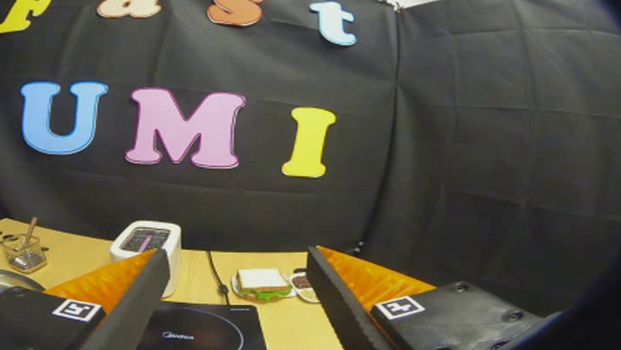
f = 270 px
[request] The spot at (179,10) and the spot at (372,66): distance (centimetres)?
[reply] approx. 72.2 cm
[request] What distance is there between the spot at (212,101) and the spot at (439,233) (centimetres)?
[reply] approx. 92.0 cm
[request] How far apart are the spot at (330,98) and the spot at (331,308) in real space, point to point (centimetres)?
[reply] approx. 84.1 cm
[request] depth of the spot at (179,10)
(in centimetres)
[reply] approx. 60.8 cm
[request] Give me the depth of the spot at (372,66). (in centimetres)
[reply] approx. 90.7 cm
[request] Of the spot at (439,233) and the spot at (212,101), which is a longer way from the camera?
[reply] the spot at (439,233)
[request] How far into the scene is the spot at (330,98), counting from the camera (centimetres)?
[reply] approx. 86.4 cm
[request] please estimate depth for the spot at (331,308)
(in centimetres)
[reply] approx. 10.5 cm
